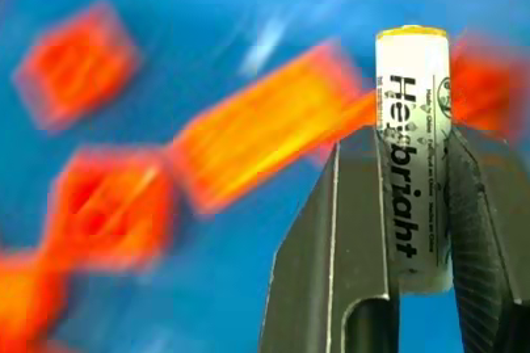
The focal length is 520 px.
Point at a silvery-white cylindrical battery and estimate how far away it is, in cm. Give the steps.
Pixel: (412, 53)
Endpoints: (412, 26), (417, 293)
Apparent size = sqrt((417 - 412)^2 + (293 - 26)^2) = 267 px
Actual size ≈ 4.8 cm
Distance from the camera = focal length * actual size / apparent size = 520 * 4.8 / 267 = 9.3 cm
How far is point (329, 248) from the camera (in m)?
0.064
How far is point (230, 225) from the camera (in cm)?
16.4
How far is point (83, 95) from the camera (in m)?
0.186
